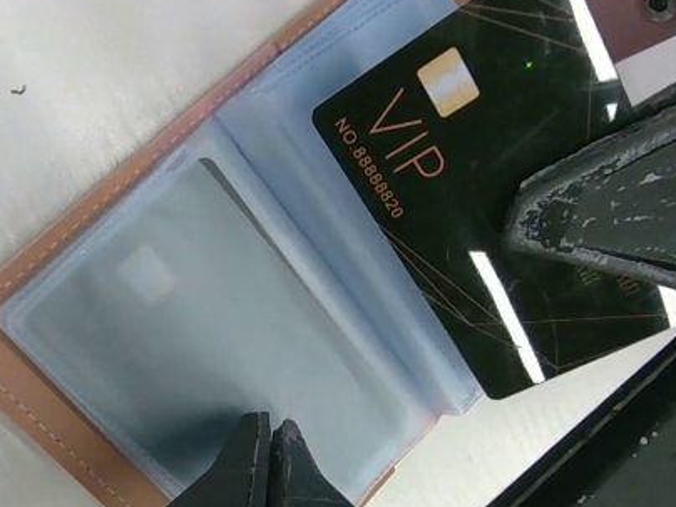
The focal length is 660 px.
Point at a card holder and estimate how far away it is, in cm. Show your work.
Pixel: (333, 342)
Endpoints: (173, 127), (429, 424)
Size in pixels = √((429 - 173)² + (424 - 127)²) = 392 px
Physical size ≈ 9.8 cm
Distance = focal length × physical size / size in pixels = 660 × 9.8 / 392 = 16.5 cm
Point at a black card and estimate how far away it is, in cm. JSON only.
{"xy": [506, 87], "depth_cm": 12.8}
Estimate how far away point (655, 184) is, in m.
0.126
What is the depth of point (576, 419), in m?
0.209
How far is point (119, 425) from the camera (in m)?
0.142
